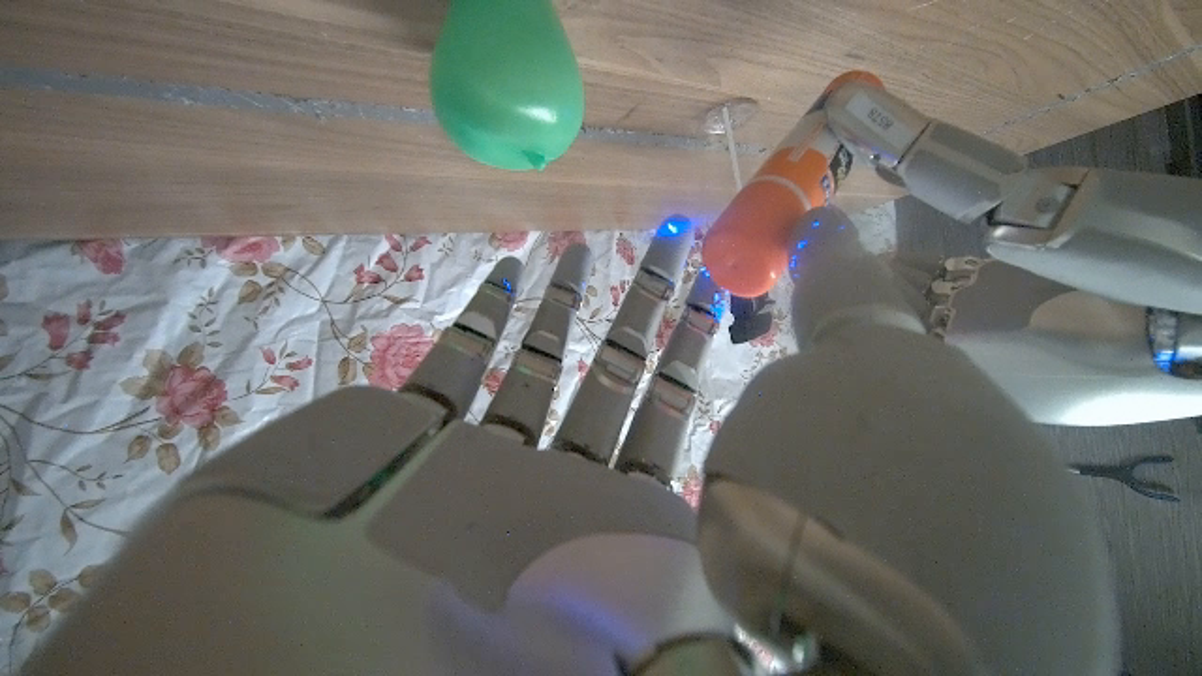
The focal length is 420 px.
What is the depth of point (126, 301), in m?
0.399
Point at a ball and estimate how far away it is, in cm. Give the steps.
Location: (504, 81)
Opposite edges: (429, 85), (583, 85)
Apparent size = 583 - 429 = 154 px
Actual size ≈ 6.7 cm
Distance = focal length · actual size / apparent size = 420 · 6.7 / 154 = 18.3 cm
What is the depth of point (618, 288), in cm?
64.5
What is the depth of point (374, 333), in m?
0.495
